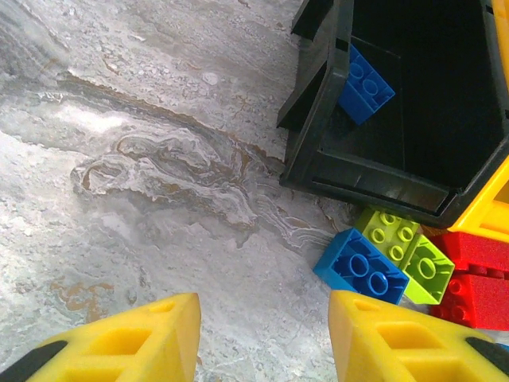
<question>Pushing it away from the image centre, which direction does the blue brick near 362,265 go: left or right?</question>
<answer>right</answer>
<question>Suppose a camera move to centre the blue brick near 362,265 is too large. Which side of centre will the blue brick near 362,265 end up on, left or right?</question>
<answer>left</answer>
